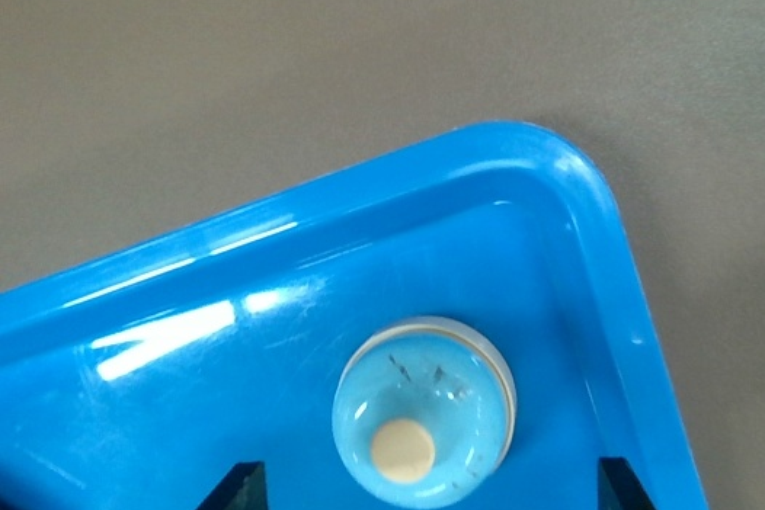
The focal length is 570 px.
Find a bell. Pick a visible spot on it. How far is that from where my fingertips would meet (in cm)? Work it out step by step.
Where the fingertips would meet: pixel (431, 469), depth ≈ 16.4 cm
Bell: pixel (423, 411), depth ≈ 17.4 cm
Ahead = object depth − fingertip depth = 17.4 − 16.4 = 1.0 cm
Right of the fingertips ≈ -0.3 cm
Down from the fingertips ≈ -1.4 cm
Distance = √(ahead² + right² + down²) = √(1.0² + (-0.3)² + (-1.4)²) = 1.7 cm
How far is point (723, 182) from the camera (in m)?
0.19
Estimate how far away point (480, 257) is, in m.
0.20
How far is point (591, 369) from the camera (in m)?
0.20
